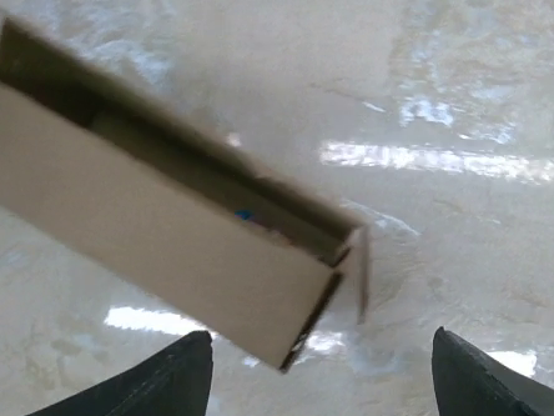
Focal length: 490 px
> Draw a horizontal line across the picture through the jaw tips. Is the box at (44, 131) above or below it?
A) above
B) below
A)
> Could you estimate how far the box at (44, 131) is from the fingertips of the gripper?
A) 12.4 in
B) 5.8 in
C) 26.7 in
B)
